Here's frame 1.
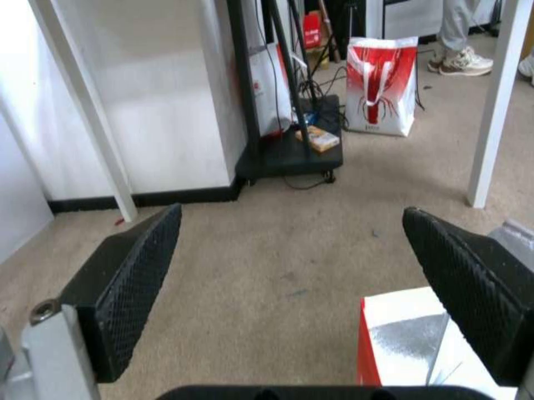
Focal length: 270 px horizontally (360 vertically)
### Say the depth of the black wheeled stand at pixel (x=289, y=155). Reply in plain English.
The distance between the lens and the black wheeled stand at pixel (x=289, y=155) is 1.04 m.

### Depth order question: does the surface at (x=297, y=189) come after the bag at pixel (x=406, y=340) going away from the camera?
Yep.

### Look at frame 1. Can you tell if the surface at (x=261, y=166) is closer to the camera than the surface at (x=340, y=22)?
Yep.

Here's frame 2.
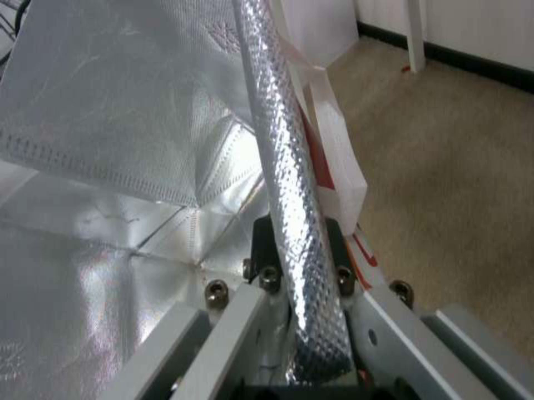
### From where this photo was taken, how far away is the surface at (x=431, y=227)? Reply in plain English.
The camera's distance to the surface at (x=431, y=227) comes out to 0.73 m.

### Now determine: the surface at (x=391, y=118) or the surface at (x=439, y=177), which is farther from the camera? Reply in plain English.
Checking the surface at (x=391, y=118) against the surface at (x=439, y=177), the farther from the camera turns out to be the surface at (x=391, y=118).

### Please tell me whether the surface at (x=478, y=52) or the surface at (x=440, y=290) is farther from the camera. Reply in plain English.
From the camera's viewpoint, the farther of the surface at (x=478, y=52) and the surface at (x=440, y=290) is the surface at (x=478, y=52).

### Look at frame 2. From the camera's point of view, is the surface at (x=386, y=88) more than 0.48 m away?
Yep.

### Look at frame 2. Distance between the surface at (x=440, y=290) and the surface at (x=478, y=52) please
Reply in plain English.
The estimated distance from the surface at (x=478, y=52) to the surface at (x=440, y=290) is 0.67 m.

